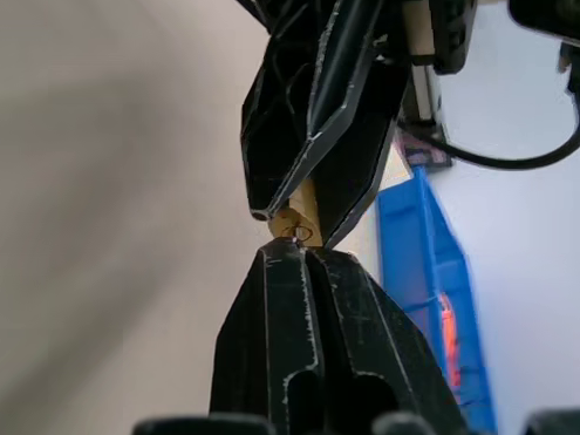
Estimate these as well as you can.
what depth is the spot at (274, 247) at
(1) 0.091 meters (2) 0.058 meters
1

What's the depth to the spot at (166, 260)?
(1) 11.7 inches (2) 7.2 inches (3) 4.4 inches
2

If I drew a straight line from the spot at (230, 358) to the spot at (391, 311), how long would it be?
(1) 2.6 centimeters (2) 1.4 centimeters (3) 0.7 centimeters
1

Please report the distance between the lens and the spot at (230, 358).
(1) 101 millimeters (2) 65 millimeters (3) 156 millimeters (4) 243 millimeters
2

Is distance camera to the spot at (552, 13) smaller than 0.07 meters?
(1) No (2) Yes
1

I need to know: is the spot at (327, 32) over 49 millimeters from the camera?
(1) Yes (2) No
1

